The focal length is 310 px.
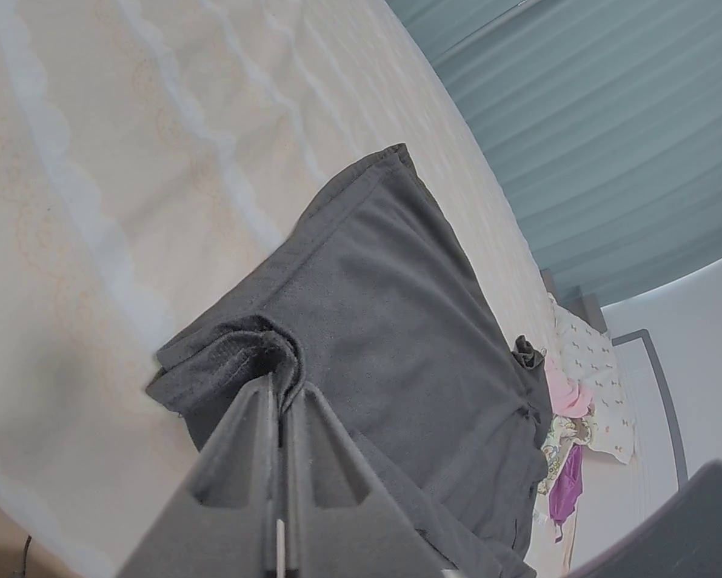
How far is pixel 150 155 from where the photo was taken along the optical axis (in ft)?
0.35

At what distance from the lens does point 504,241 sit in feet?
2.64

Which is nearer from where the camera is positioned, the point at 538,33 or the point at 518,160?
the point at 538,33

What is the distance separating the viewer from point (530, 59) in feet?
3.86

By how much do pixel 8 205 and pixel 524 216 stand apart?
6.244ft

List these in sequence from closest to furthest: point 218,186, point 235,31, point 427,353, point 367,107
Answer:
point 218,186 → point 235,31 → point 427,353 → point 367,107

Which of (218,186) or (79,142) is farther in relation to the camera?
(218,186)

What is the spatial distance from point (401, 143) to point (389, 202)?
0.363 feet

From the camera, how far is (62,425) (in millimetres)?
68

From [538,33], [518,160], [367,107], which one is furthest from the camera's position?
[518,160]

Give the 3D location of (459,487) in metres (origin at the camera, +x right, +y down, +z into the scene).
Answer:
(0.088, 0.165, 0.251)

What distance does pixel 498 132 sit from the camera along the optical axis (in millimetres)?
1433

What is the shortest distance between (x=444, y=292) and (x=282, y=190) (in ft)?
0.67

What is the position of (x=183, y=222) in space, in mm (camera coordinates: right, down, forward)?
(-74, -26, 116)

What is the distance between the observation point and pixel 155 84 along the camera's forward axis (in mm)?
112

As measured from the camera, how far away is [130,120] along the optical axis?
99 millimetres

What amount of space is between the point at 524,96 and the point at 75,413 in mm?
1766

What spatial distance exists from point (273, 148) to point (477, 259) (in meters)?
0.41

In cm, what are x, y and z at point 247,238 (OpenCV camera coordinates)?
(-5.5, -2.4, 14.4)

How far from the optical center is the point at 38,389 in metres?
0.06

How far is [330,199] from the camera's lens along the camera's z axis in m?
0.21

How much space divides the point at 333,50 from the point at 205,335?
0.36m

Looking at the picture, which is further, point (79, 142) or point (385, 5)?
point (385, 5)
